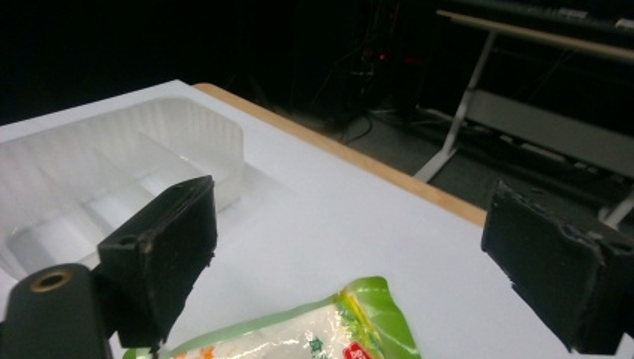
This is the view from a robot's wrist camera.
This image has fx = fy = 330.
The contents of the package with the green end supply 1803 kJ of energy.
Q1. How far away does point (311, 17) sit from the point where this was shot?
A1. 146.6 centimeters

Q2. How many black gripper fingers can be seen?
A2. There are two black gripper fingers.

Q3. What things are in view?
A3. In view are a translucent plastic tray, a green-edged package, a white table with a wooden edge, another desk in the background and black gripper fingers.

Q4. the depth at the tray at (97, 180)?
A4. 37.8 centimeters

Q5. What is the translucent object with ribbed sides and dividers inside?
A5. A plastic tray

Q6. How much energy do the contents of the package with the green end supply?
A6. 1803 kJ

Q7. In this picture, how far from the camera is point (543, 66)?
A7. 149.2 centimeters

